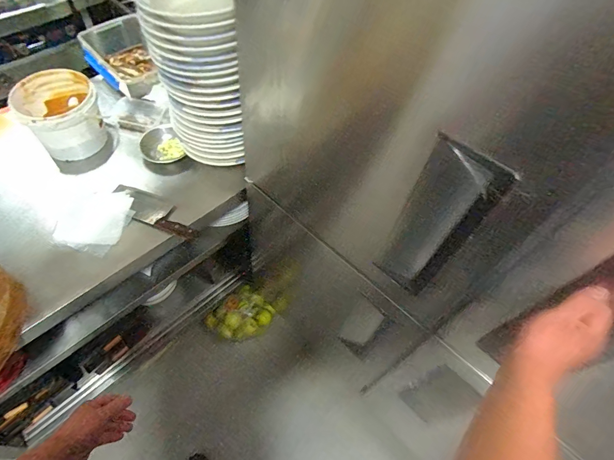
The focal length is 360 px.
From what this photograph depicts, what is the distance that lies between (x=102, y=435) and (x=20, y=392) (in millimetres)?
624

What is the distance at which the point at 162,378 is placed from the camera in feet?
4.45

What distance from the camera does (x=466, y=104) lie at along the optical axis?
63.16 inches

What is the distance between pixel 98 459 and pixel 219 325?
0.62 meters

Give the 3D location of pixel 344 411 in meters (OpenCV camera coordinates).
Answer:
(0.143, 0.724, 1.443)

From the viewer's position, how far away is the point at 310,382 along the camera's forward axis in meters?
1.51

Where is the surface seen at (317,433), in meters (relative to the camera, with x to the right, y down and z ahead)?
(0.036, 0.809, 1.424)

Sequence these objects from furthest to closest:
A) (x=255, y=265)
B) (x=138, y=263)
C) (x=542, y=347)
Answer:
(x=255, y=265), (x=138, y=263), (x=542, y=347)

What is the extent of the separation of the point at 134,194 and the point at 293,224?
2.242ft

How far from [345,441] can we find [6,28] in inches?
87.15

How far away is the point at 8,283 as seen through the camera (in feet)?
2.41

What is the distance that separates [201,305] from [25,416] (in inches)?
25.62

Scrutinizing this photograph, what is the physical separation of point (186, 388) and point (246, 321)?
35.8 cm

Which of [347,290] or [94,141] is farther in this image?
[347,290]

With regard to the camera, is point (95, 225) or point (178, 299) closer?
point (95, 225)

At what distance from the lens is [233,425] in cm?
143.5

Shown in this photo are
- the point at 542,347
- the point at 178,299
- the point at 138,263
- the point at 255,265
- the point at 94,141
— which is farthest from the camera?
the point at 255,265

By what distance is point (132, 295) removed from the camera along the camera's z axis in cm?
110.4

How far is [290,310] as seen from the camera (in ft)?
5.16

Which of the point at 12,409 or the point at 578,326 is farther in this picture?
the point at 12,409

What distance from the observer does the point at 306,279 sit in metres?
1.57

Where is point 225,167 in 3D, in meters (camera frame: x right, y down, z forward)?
(-0.229, -0.174, 0.966)

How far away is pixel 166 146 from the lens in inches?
42.06
